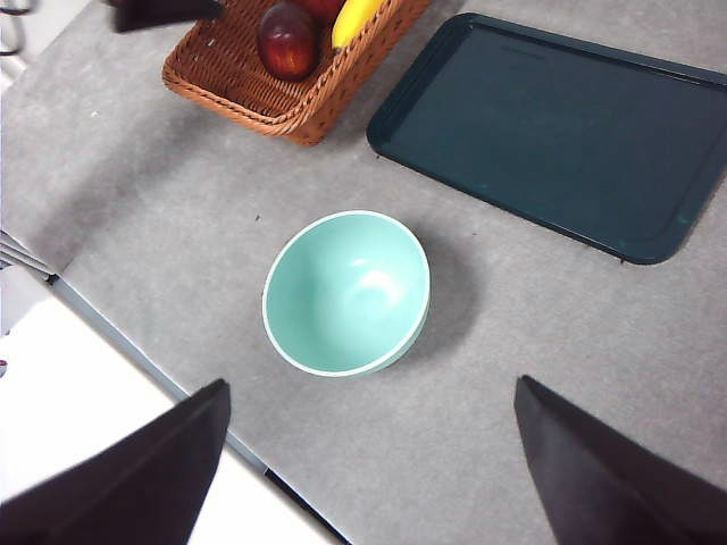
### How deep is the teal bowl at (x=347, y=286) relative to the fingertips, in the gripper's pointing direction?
Roughly 270mm.

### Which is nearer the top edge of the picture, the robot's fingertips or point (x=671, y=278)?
Point (x=671, y=278).

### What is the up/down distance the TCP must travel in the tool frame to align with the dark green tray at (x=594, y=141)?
23mm up.

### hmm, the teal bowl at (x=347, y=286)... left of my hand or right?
Left.

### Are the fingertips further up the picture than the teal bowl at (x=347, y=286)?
No.

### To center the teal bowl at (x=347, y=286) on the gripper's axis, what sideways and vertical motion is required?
21mm left, 86mm down.

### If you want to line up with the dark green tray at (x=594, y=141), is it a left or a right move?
Right.

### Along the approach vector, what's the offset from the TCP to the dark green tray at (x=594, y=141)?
Roughly 293mm.

